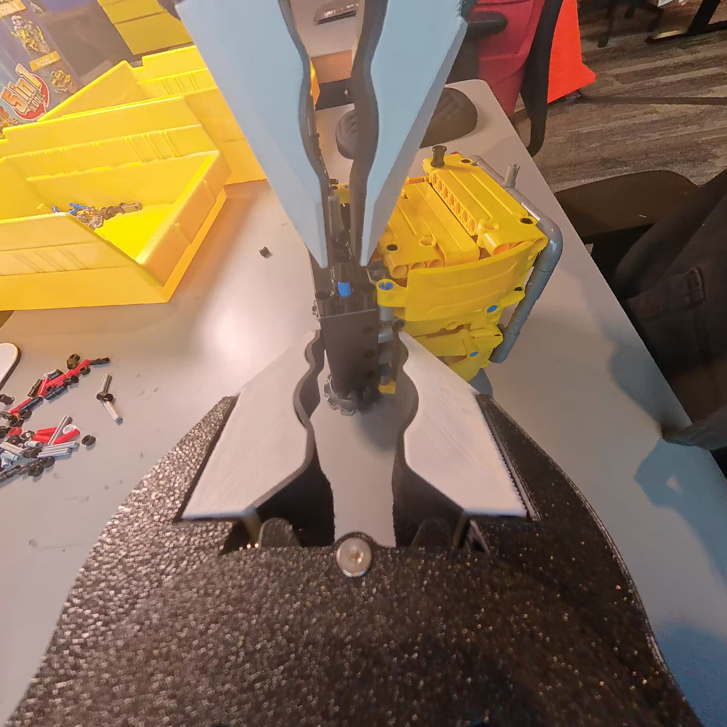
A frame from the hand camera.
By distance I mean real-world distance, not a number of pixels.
> Determine the distance from the spot at pixel (x=524, y=451) to the spot at pixel (x=317, y=293). Roughly is fine.
0.09 m
> Tell me the distance from the viewpoint to the spot at pixel (x=314, y=45). Roughly is fine.
0.51 m
> For this image, is the camera closer to the spot at pixel (x=319, y=98) or not, when compared with the spot at pixel (x=317, y=293)?
no
> Is the spot at pixel (x=231, y=142) in excess of 0.7 m from the lens?
no
